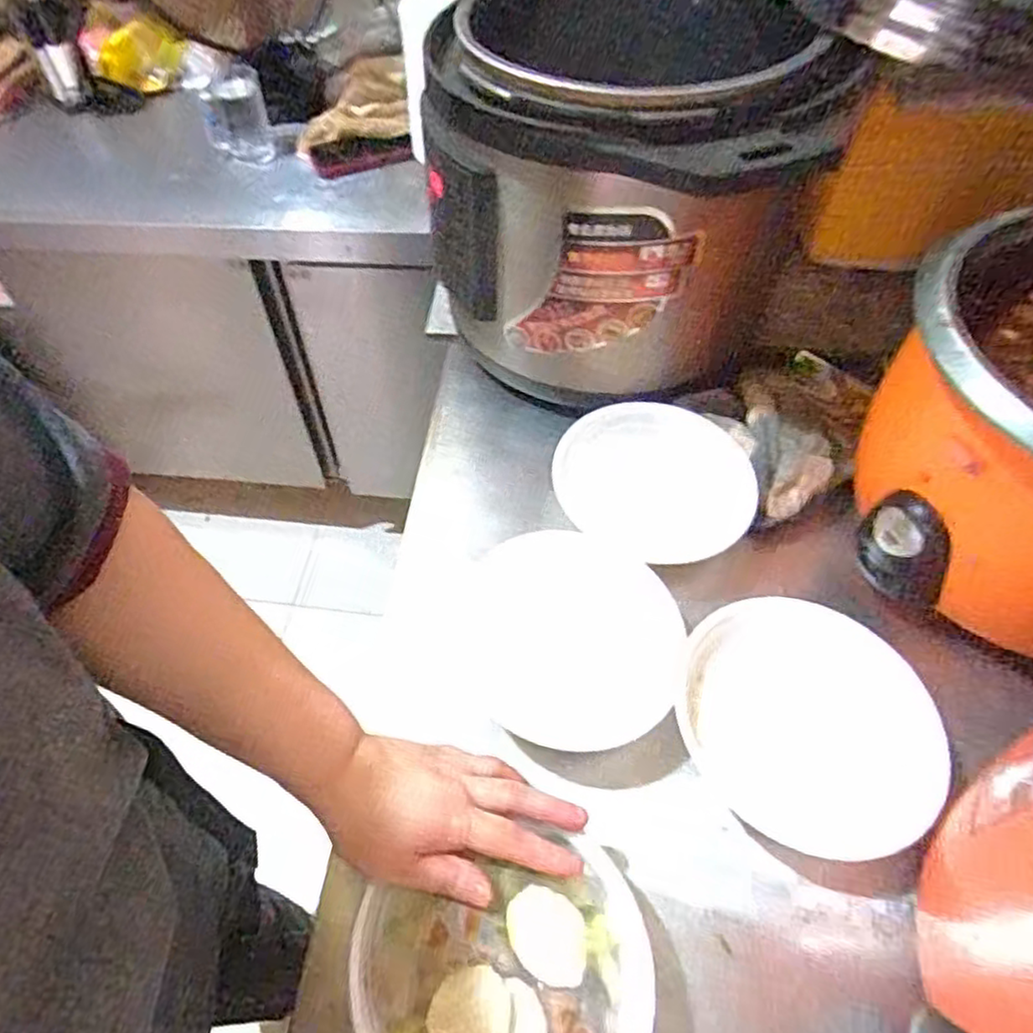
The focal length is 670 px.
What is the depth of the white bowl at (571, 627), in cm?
51.5
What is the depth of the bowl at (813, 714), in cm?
46.0
